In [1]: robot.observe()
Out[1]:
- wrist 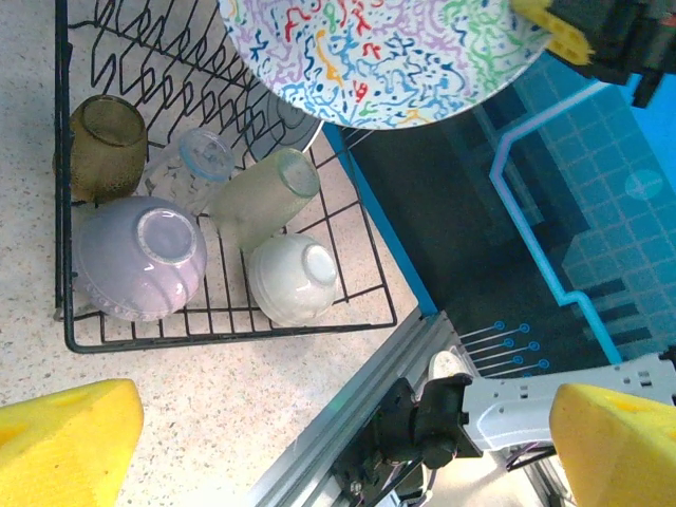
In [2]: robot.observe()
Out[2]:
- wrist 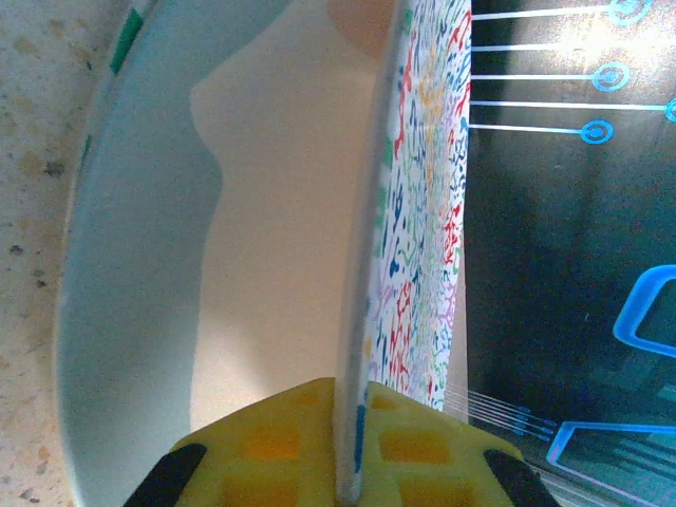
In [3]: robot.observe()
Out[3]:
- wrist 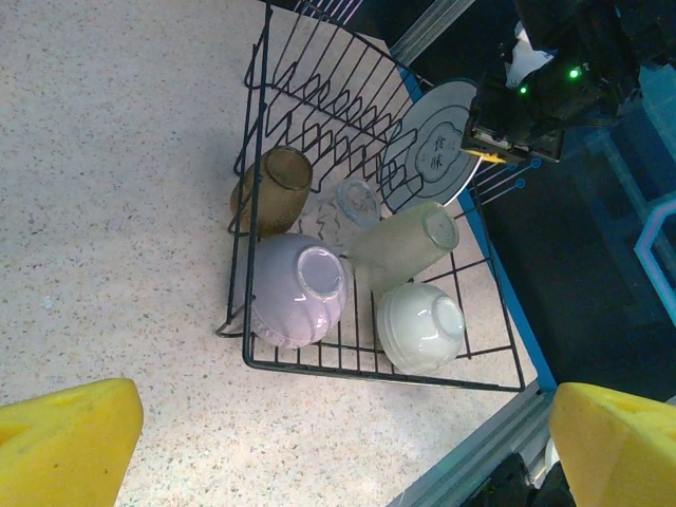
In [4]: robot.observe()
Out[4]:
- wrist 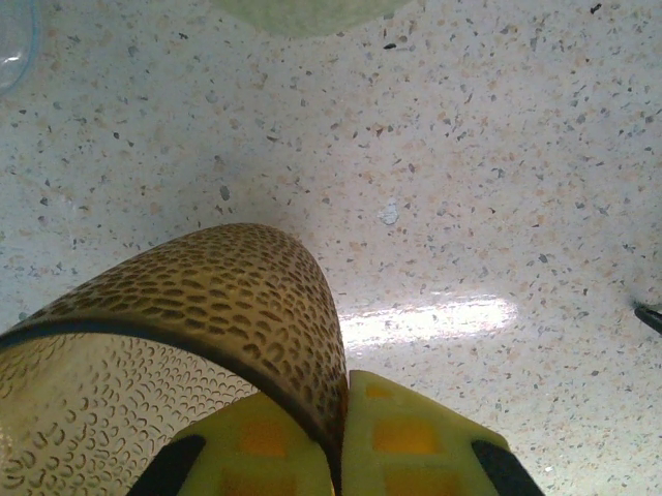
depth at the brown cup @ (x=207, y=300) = 2.7 inches.
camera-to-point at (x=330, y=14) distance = 5.3 inches.
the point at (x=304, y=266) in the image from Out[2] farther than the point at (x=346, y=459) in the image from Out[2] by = 3.5 inches.
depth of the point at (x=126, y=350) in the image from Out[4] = 4.2 inches.
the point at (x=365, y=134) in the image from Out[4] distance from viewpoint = 5.9 inches.
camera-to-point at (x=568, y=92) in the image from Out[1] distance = 23.1 inches.
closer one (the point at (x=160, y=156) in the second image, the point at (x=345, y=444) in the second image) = The point at (x=345, y=444) in the second image.
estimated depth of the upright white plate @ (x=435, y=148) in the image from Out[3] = 21.2 inches.
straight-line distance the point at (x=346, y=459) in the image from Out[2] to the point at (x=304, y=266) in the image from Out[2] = 3.7 inches.
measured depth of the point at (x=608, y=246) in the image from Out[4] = 6.9 inches.
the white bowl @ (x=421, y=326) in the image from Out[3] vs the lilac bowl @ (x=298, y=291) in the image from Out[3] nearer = The lilac bowl.
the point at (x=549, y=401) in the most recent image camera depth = 7.9 inches.
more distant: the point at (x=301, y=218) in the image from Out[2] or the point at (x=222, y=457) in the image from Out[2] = The point at (x=301, y=218) in the image from Out[2].
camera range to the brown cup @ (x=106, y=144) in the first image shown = 12.7 inches.
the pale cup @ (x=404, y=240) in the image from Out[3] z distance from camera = 17.1 inches.
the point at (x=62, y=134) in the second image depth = 2.9 inches.
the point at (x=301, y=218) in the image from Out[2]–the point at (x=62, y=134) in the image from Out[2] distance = 3.1 inches.
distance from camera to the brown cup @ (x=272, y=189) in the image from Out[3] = 14.9 inches.
